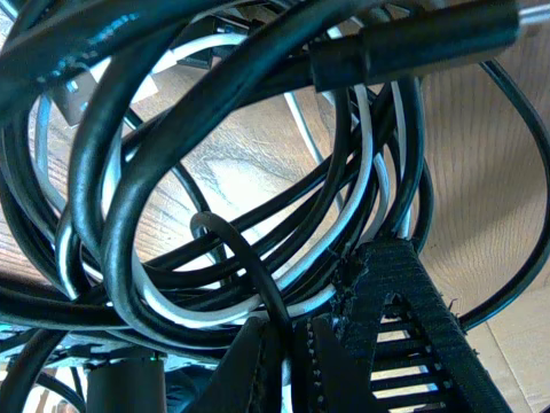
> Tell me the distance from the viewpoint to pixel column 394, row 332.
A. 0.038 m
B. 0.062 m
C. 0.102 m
C
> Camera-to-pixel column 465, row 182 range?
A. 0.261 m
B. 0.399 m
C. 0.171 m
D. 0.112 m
A
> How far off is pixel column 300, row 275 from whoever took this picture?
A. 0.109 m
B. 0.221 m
A
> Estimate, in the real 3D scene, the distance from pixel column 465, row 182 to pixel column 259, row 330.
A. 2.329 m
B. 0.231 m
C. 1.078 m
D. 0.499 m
B
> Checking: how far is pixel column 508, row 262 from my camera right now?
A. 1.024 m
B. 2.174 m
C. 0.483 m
C
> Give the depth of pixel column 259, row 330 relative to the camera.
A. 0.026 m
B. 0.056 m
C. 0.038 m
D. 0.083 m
D
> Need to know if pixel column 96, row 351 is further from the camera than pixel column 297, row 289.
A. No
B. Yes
B
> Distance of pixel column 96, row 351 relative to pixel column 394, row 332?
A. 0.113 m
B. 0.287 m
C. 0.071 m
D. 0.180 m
B
